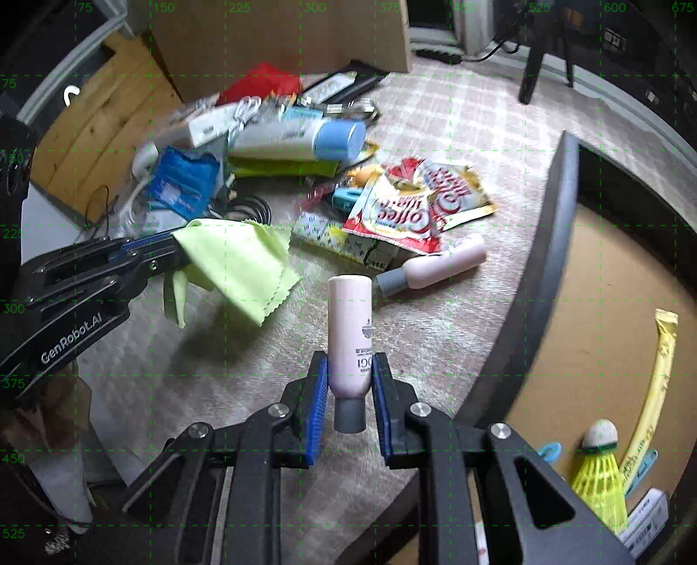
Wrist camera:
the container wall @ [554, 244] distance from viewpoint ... 14.2 cm
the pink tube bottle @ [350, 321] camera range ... 10.9 cm
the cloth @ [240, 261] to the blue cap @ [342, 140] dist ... 11.4 cm
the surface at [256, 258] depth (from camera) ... 15.4 cm
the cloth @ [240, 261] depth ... 14.6 cm
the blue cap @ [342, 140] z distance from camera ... 17.6 cm
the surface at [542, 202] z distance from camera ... 15.3 cm
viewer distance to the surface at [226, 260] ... 14.1 cm
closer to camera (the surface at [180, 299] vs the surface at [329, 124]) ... the surface at [180, 299]
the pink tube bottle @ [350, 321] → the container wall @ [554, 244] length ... 14.9 cm
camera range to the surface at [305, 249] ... 19.0 cm
